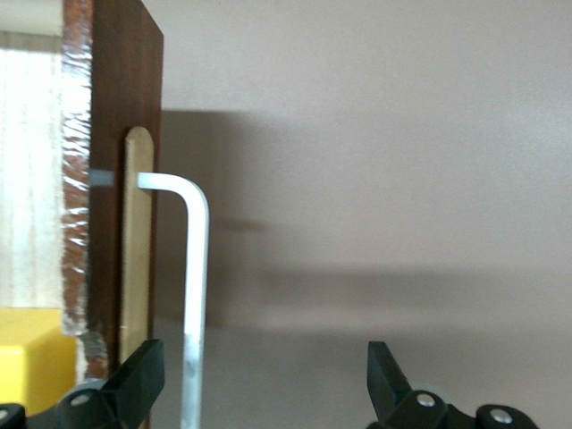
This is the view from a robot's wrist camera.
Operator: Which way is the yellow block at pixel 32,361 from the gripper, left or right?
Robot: left
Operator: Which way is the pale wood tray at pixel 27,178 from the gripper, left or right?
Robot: left
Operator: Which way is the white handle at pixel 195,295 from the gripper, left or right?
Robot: left
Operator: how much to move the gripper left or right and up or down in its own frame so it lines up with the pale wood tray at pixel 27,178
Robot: left 13.4 cm, up 8.2 cm
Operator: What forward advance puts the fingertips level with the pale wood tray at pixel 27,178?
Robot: 3.3 cm
